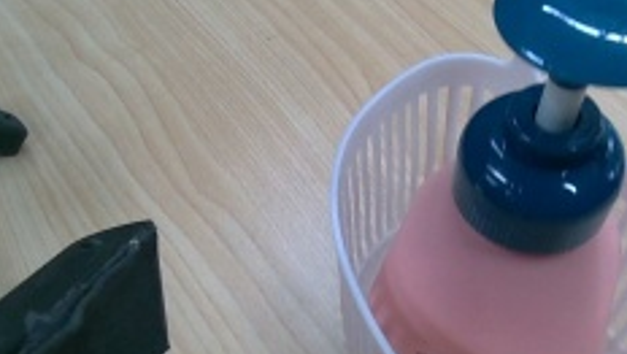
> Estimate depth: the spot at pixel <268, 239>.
That's 276 millimeters.
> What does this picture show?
A pink pump bottle with a blue top stands in a white slotted basket on a light wood-grain surface, with dark gripper parts at the left edge.
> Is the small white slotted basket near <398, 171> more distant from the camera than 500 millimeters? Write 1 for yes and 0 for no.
0
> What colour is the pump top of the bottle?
The pump top is dark blue.
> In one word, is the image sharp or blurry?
Blurry
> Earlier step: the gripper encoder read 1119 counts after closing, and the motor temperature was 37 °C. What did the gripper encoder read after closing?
1119 counts
